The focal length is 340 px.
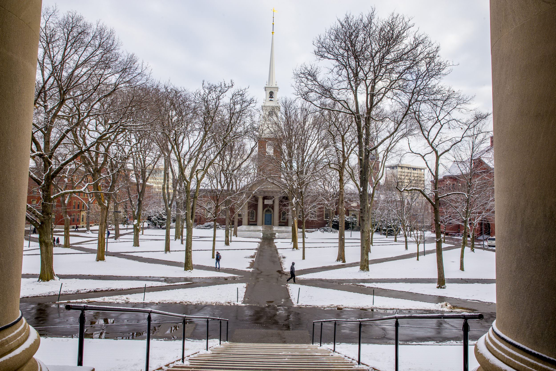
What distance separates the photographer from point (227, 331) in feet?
29.2

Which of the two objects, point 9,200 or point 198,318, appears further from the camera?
point 198,318

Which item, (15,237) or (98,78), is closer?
(15,237)

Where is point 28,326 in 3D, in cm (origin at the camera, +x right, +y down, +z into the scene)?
(-210, 119, 287)

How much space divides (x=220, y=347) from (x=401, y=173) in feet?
166

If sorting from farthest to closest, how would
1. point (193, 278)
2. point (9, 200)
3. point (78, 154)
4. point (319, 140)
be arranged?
point (319, 140) → point (193, 278) → point (78, 154) → point (9, 200)

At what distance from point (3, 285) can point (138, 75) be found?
52.1ft

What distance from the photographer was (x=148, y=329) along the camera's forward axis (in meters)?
5.07

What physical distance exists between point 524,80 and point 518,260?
56.5 inches

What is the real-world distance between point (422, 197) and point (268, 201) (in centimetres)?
2770

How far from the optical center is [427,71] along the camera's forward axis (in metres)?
16.8

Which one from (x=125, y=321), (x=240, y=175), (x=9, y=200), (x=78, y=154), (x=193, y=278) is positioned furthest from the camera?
(x=240, y=175)

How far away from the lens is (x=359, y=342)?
6.43 meters

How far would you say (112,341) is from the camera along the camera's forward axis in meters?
7.45

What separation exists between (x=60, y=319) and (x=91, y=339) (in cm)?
417

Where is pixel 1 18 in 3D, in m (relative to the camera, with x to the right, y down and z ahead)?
(-2.10, -1.27, 2.59)

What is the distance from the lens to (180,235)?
42281mm

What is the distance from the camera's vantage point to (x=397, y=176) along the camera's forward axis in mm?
45062

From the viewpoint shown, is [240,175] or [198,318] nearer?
[198,318]

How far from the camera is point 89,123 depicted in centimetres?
2055

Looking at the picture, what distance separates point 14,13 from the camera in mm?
2697

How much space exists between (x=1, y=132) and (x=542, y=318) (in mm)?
4229

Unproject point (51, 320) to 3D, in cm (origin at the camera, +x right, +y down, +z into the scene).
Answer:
(-706, 421, 1061)
